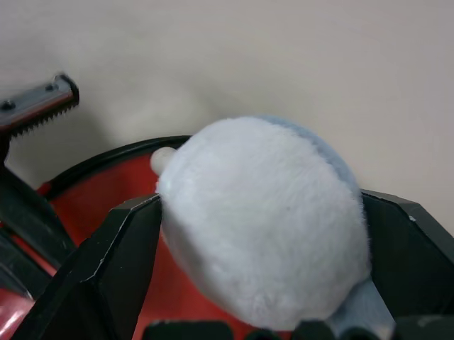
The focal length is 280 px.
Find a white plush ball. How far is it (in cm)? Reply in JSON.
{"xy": [264, 228], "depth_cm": 7.7}
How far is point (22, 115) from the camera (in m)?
0.125
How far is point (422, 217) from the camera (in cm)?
7.0
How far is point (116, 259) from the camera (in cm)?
6.3
